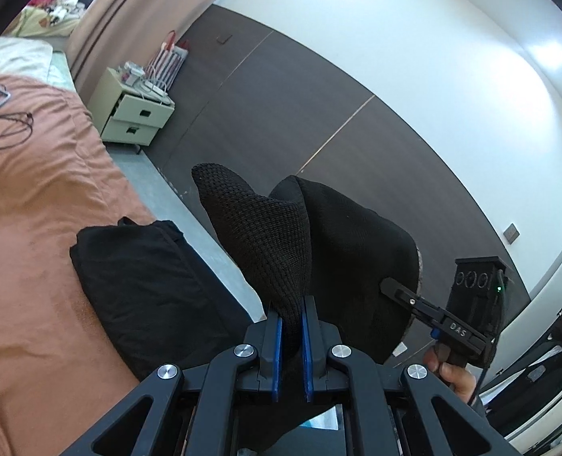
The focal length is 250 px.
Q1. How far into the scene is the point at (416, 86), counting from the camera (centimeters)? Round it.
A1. About 92 cm

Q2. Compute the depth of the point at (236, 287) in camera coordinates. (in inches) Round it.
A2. About 45 in

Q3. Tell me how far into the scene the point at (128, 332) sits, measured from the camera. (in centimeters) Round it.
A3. About 24 cm

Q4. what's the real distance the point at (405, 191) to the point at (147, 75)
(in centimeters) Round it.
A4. About 155 cm

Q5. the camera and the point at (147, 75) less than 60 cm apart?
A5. No

